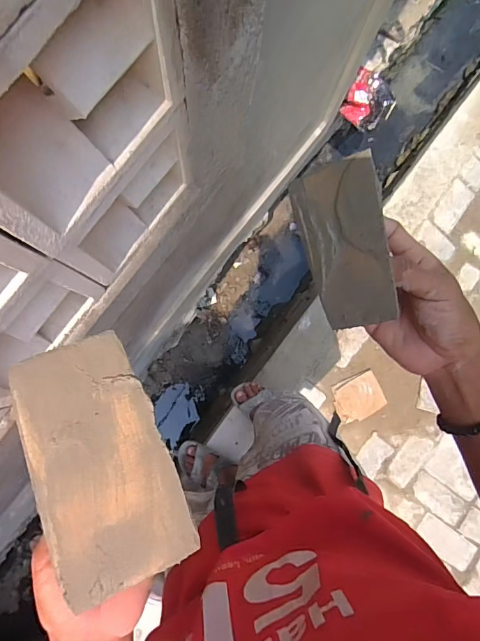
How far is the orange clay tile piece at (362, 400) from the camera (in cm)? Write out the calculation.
Endpoints: (335, 409), (381, 388)
True size ≈ 17.8 cm
Size in pixels = sqrt((381 - 335)^2 + (409 - 388)^2) = 51 px
Focal length ≈ 420 px
Depth = focal length * true size / size in pixels = 420 * 17.8 / 51 = 146.6 cm
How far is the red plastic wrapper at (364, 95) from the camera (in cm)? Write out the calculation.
Endpoints: (382, 78), (356, 128)
True size ≈ 17.5 cm
Size in pixels = sqrt((382 - 356)^2 + (128 - 78)^2) = 56 px
Depth = focal length * true size / size in pixels = 420 * 17.5 / 56 = 131.2 cm
